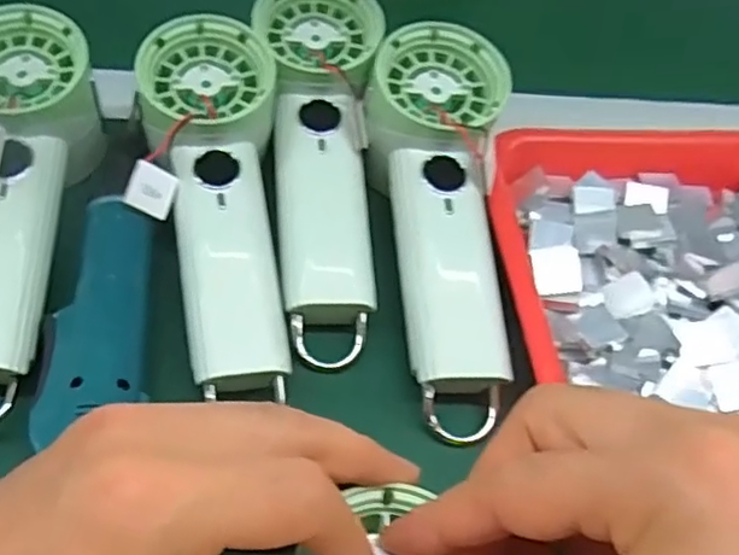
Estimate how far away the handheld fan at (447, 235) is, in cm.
32.7
